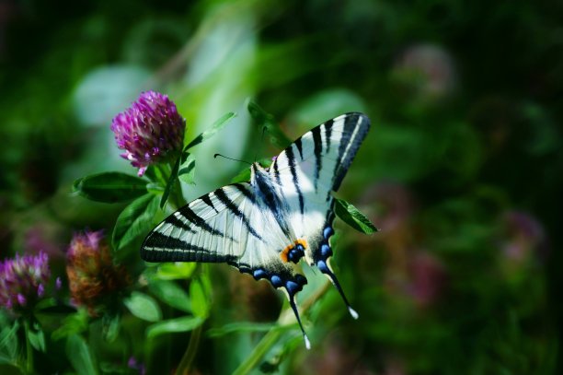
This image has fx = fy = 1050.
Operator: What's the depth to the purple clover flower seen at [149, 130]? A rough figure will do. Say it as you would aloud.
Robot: Twenty-six centimetres.
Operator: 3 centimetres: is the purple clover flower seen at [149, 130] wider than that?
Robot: No.
